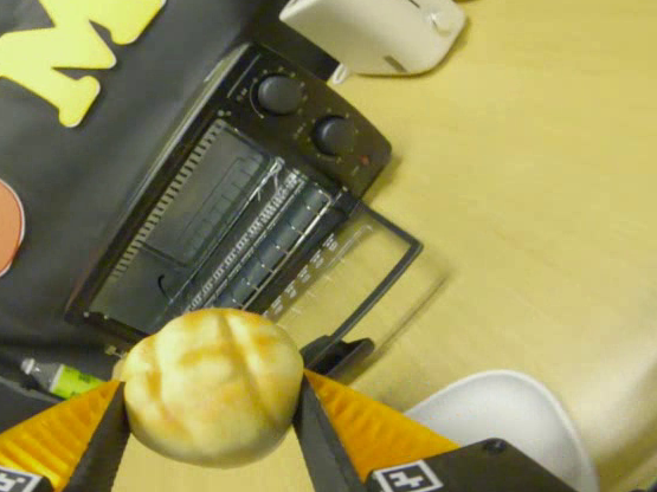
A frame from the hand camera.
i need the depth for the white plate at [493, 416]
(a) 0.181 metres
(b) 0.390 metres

(a)

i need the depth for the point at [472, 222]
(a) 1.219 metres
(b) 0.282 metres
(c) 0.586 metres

(b)

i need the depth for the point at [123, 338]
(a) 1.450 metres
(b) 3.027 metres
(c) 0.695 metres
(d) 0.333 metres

(d)

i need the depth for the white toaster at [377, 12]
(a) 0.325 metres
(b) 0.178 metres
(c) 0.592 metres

(a)

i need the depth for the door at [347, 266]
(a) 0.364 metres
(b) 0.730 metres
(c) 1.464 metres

(a)

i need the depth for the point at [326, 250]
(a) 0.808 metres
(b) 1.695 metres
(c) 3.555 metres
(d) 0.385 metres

(d)

